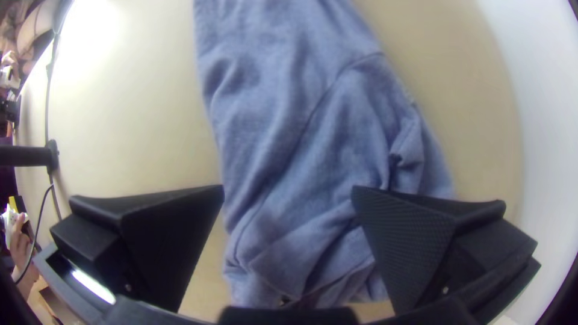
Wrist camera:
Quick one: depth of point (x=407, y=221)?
5.8 centimeters
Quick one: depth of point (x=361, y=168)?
10.9 centimeters
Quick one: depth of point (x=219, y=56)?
13.7 centimeters
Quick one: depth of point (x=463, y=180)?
16.9 centimeters
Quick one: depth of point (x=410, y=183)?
10.1 centimeters
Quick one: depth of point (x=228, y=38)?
14.6 centimeters
